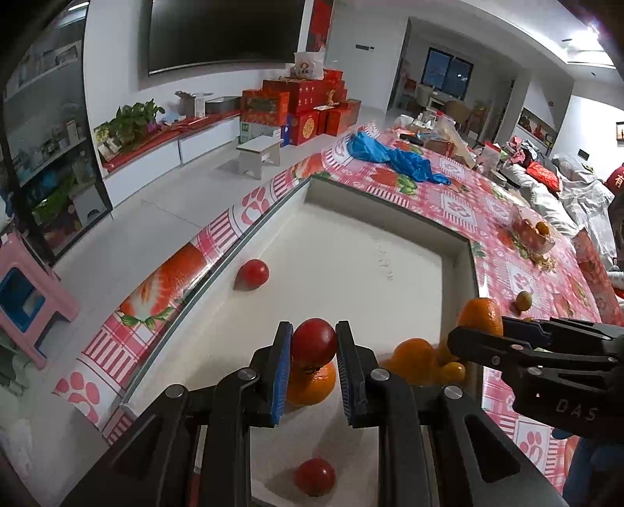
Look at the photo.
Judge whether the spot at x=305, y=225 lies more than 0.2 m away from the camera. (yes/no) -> Yes.
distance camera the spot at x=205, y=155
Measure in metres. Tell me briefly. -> 1.54 m or so.
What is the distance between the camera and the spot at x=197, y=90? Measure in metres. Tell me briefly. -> 1.31 m from the camera.
